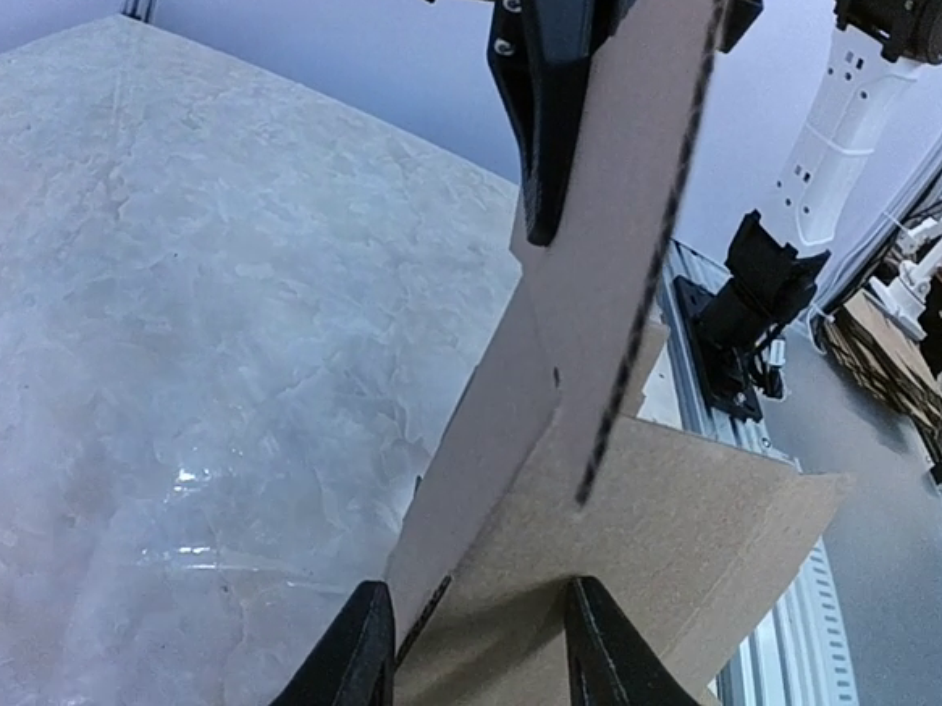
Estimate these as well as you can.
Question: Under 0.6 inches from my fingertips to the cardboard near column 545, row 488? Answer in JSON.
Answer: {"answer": false}

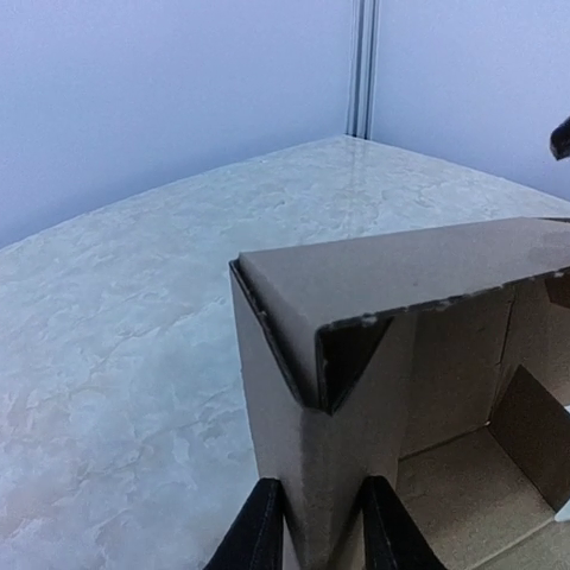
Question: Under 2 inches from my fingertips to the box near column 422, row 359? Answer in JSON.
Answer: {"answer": false}

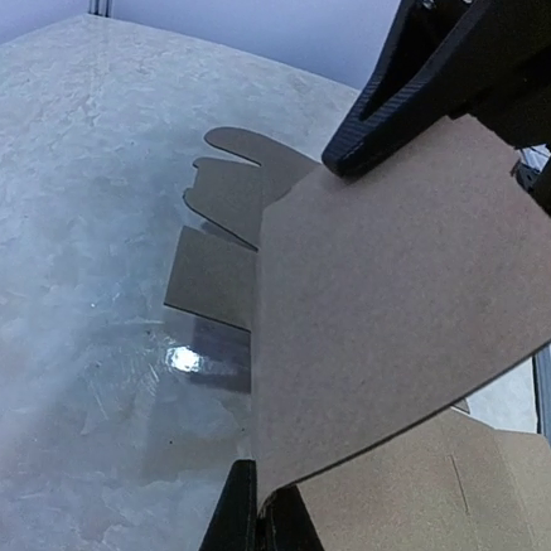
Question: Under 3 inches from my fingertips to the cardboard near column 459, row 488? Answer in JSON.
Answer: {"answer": false}

